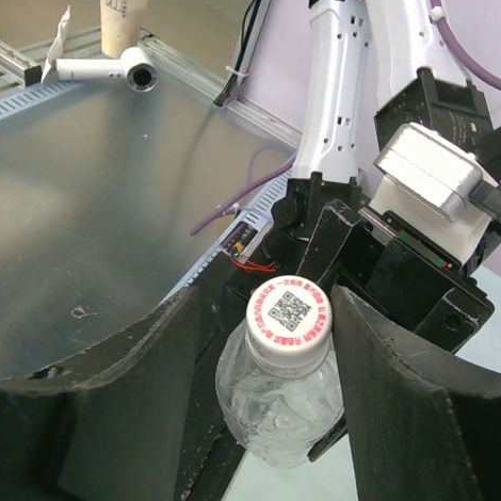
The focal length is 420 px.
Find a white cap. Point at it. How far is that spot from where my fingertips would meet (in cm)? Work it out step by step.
Where the fingertips would meet: pixel (263, 294), depth ≈ 14.9 cm
White cap: pixel (290, 316), depth ≈ 13.6 cm
Ahead = object depth - fingertip depth = 13.6 - 14.9 = -1.3 cm
Right of the fingertips ≈ 0.9 cm
Down from the fingertips ≈ 0.5 cm
Total distance = √(ahead² + right² + down²) = √((-1.3)² + 0.9² + 0.5²) = 1.7 cm
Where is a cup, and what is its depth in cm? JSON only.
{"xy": [124, 21], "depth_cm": 68.7}
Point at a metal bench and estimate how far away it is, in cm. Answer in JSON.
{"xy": [49, 203], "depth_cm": 50.2}
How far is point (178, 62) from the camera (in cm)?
81.9
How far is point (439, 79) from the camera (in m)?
0.31
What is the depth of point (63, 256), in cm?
46.3
